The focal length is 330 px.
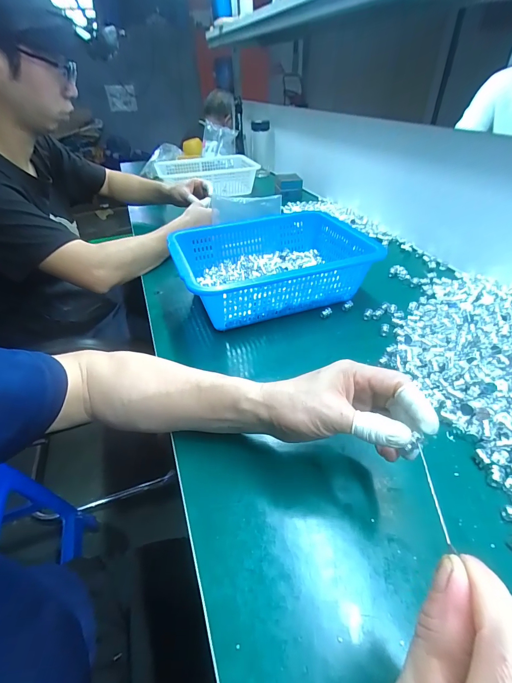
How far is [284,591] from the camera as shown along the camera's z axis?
24.5 centimetres

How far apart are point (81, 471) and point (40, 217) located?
2.681 ft

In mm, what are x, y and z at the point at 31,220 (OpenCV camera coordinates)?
(-384, -207, 557)

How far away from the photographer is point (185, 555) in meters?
0.514

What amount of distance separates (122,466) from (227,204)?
88.2 cm

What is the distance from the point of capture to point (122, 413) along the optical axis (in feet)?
1.104

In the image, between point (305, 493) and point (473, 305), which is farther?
point (473, 305)

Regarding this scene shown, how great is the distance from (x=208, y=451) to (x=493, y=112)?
1571 millimetres

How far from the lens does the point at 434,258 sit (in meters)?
0.653

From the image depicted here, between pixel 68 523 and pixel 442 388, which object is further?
pixel 68 523

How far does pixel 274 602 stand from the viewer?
0.786 feet

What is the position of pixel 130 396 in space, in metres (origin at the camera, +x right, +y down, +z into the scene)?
(-0.129, 0.056, 0.333)

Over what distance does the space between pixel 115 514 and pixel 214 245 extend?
928 mm

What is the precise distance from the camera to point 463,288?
0.521 m

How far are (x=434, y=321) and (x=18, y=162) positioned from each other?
2.585 ft

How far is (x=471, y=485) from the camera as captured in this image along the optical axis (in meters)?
0.303

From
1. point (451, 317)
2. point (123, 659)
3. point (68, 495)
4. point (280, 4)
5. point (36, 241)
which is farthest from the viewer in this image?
point (68, 495)

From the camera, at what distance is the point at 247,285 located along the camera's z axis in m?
0.419

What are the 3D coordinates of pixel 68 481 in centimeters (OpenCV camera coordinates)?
(-59.3, 44.1, 102.9)

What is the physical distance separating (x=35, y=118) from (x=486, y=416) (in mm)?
801

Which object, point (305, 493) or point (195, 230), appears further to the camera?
point (195, 230)

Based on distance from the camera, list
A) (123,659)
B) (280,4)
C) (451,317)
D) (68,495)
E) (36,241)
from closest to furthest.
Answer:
(123,659) → (451,317) → (36,241) → (280,4) → (68,495)

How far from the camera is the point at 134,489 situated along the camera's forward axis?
42.04 inches
